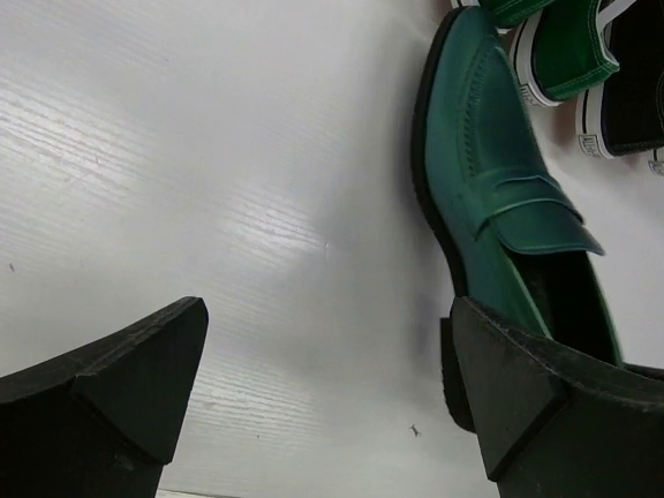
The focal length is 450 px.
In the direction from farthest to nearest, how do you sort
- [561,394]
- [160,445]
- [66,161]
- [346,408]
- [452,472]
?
[452,472]
[346,408]
[66,161]
[160,445]
[561,394]

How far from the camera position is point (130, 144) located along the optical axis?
0.267 metres

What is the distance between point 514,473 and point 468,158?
20.9 centimetres

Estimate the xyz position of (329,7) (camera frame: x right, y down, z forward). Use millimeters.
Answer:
(-2, -172, 323)

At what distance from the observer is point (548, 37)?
34.5 centimetres

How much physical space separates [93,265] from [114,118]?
0.280 feet

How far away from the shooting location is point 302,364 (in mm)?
326

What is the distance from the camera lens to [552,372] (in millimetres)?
82

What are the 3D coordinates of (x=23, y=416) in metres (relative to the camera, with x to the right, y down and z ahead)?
(-0.046, 0.025, 0.068)

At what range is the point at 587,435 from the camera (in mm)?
68

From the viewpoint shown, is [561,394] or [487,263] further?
[487,263]

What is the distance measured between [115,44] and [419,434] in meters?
0.361

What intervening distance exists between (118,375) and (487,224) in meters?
0.217

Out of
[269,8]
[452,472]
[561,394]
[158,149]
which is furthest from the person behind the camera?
[452,472]

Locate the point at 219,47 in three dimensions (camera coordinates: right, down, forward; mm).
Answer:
(-71, -127, 288)

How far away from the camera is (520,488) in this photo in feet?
0.311

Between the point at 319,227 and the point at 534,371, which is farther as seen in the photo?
the point at 319,227

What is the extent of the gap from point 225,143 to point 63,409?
237mm

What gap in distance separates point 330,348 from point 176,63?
21.7 cm

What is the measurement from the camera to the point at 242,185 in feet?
0.982

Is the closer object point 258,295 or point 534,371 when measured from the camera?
point 534,371

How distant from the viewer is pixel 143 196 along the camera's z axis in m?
0.271

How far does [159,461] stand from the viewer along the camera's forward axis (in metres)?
0.116
